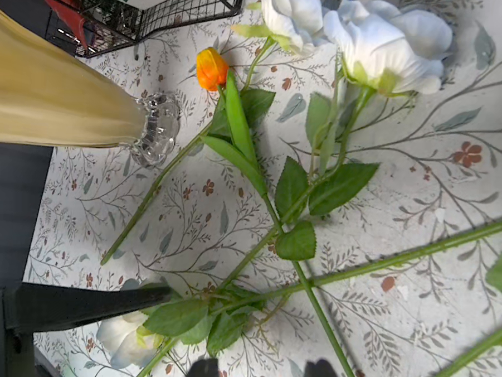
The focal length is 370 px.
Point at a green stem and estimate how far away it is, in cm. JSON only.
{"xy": [501, 335], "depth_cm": 20.1}
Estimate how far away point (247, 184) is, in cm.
35.9
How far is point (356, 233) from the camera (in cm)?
27.6
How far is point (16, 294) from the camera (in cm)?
18.0
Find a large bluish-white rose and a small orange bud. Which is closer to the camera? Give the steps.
Large bluish-white rose: pixel (393, 44), depth ~ 22.8 cm
Small orange bud: pixel (211, 68), depth ~ 38.0 cm
Comparison: 22.8 < 38.0
Answer: large bluish-white rose
